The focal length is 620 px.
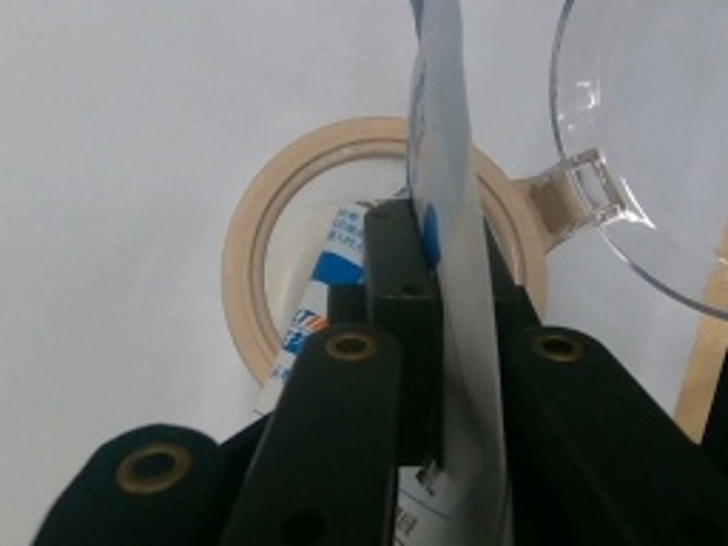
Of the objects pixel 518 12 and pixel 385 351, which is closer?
pixel 385 351

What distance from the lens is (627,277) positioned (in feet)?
0.86

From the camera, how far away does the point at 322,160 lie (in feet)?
0.49

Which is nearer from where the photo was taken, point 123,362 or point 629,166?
point 123,362

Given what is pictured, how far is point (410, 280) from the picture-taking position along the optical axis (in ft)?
0.29

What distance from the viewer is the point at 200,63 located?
0.24 meters

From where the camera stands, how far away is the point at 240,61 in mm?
246

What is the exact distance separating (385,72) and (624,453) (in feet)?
0.72

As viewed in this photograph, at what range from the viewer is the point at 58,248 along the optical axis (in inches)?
8.91

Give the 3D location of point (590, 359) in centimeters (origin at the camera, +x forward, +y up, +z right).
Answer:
(7.5, -1.1, 2.8)

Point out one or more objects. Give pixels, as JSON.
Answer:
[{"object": "clear plastic cup", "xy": [686, 109]}]

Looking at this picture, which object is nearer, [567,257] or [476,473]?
[476,473]

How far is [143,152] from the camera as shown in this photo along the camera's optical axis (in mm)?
236

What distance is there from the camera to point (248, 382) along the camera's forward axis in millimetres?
230

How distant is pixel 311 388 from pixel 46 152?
0.666ft

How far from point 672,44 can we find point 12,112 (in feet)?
0.92

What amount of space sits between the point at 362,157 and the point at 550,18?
17.4 cm

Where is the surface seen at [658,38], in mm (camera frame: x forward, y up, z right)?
(278, 108, 135)
